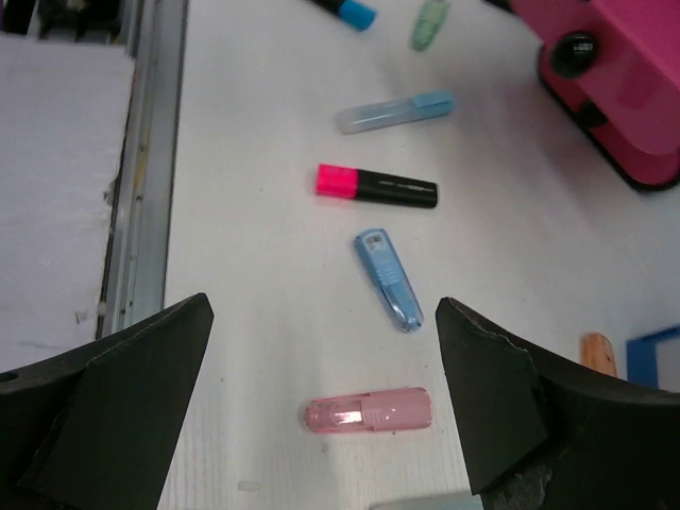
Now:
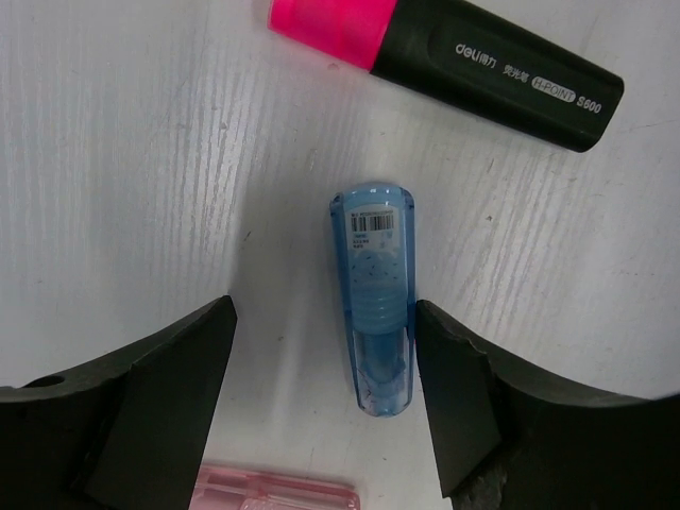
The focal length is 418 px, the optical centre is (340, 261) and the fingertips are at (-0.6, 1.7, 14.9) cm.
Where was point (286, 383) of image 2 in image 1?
[358, 334]
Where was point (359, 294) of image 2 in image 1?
[380, 269]
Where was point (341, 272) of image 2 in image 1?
[367, 263]
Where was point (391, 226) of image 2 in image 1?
[381, 240]
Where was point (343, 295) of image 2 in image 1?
[370, 276]
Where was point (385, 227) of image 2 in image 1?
[379, 240]
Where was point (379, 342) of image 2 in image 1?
[395, 287]
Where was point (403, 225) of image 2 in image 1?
[385, 239]
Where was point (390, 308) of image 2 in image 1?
[395, 272]
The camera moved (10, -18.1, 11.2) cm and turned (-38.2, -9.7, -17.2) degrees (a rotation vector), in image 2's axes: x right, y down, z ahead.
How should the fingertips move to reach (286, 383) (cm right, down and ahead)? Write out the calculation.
In image 1: (358, 334)
Lens distortion: small
Corrected for the turn = (358, 334) rotated by (38.2, 9.7, 17.2) degrees = (459, 54)
Parallax in y = 54 - 383 = -329 px
Pixels from centre = 54 - 261 = -207 px
Depth = (focal length * move down - pixels from centre * move ahead) / parallax = (418 * (-18.1) - (-207) * 11.2) / (-329) = (-7565.8 - (-2318.4)) / (-329) = -5247.4 / (-329) = 15.9 cm
Right of the camera = (x - centre x) * depth / focal length = (286 - 340) * 15.9 / 418 = -2.1 cm
Down from the camera = (y - centre y) * depth / focal length = (383 - 261) * 15.9 / 418 = 4.6 cm
Offset = (right, down, depth) - fingertips = (-2.1, 4.6, 15.9) - (-0.6, 1.7, 14.9) = (-1.5, 2.9, 1.0) cm
Between the fingers? no
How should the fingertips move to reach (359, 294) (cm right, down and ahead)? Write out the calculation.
In image 1: (380, 269)
Lens distortion: small
Corrected for the turn = (380, 269) rotated by (38.2, 9.7, 17.2) degrees = (520, -26)
Parallax in y = -26 - 294 = -320 px
Pixels from centre = -26 - 261 = -287 px
Depth = (focal length * move down - pixels from centre * move ahead) / parallax = (418 * (-18.1) - (-287) * 11.2) / (-320) = (-7565.8 - (-3214.4)) / (-320) = -4351.4 / (-320) = 13.6 cm
Right of the camera = (x - centre x) * depth / focal length = (359 - 340) * 13.6 / 418 = 0.6 cm
Down from the camera = (y - centre y) * depth / focal length = (294 - 261) * 13.6 / 418 = 1.1 cm
Offset = (right, down, depth) - fingertips = (0.6, 1.1, 13.6) - (-0.6, 1.7, 14.9) = (1.2, -0.6, -1.3) cm
Between the fingers? maybe
